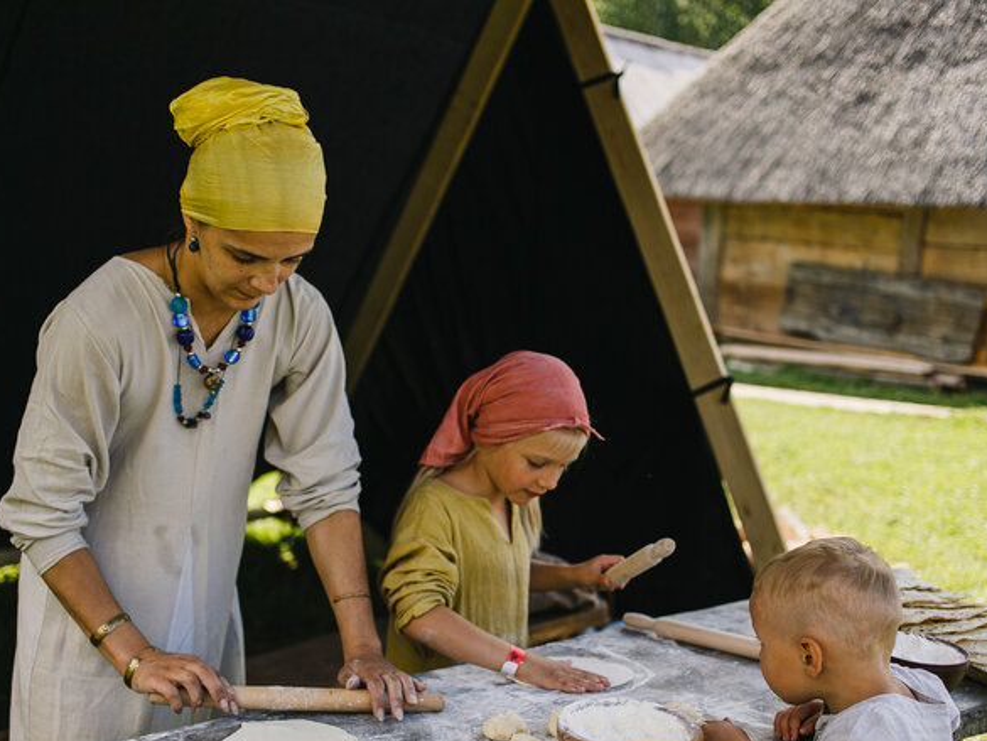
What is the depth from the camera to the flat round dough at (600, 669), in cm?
219.1
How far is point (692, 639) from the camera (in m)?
2.362
